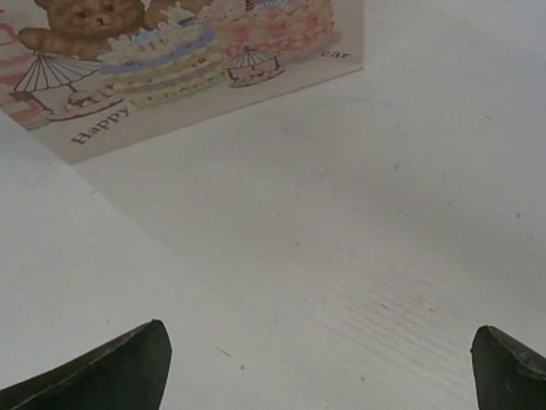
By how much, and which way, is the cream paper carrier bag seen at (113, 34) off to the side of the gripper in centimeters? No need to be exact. 11 left
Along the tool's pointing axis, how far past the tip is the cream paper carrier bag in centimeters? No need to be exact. 18
